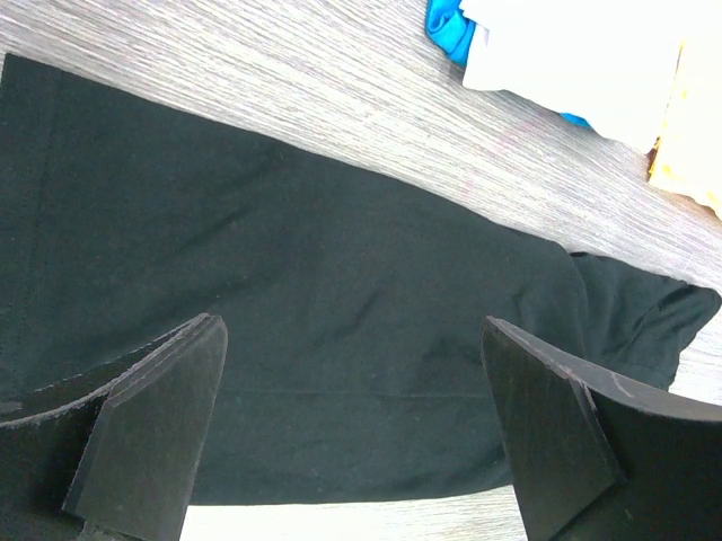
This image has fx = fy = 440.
Prompt: What's the camera depth reading for the spot at (229, 51)? I need it in cm.
Response: approximately 22.8 cm

Prompt: Which has the larger depth value, the spot at (490, 209) or the spot at (290, 419)?
Response: the spot at (490, 209)

Prompt: Compute the depth of the spot at (445, 331) in camera coordinates. I need it in cm.
Response: approximately 32.1 cm

Prompt: The spot at (405, 479) is how far from the camera? I need it in cm.
Response: approximately 31.9 cm

Prompt: How far off is the spot at (159, 411) from whoever took this picture? I need it in cm.
Response: approximately 10.0 cm

Prompt: I want to know how far the spot at (225, 367) is from the camera. I need it in cm.
Response: approximately 24.7 cm

Prompt: Let me check the distance from the spot at (225, 367) to the spot at (229, 51). I need it in cm.
Response: approximately 16.9 cm

